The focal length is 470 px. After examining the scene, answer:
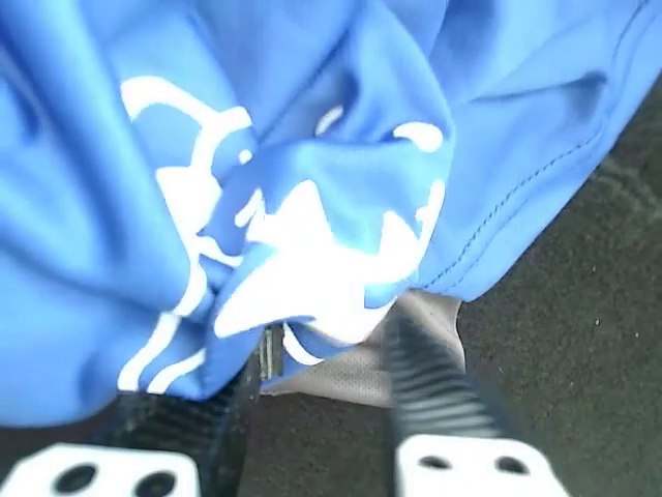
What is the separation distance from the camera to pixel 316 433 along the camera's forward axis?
0.210 m

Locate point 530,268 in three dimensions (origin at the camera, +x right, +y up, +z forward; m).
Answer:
(0.080, -0.010, 0.180)

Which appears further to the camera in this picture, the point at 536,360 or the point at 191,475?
the point at 536,360

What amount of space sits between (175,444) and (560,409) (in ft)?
0.643

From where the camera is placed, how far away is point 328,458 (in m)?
0.216

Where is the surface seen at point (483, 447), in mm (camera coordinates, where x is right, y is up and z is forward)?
(26, -33, 76)

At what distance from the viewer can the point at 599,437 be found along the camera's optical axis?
0.226 metres

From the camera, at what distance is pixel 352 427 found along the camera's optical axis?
20.9 centimetres

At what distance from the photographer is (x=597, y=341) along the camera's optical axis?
199 mm

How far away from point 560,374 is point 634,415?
0.053m

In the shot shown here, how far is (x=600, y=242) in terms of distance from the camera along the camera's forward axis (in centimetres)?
17.8

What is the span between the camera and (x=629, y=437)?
22.8 cm

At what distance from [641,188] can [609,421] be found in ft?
0.387

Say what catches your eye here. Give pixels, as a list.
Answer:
- blue shirt [310,135]

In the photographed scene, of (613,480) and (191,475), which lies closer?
(191,475)

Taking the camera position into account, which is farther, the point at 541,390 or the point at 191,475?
the point at 541,390

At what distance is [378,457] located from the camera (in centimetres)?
21.8

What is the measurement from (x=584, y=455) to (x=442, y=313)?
0.129m
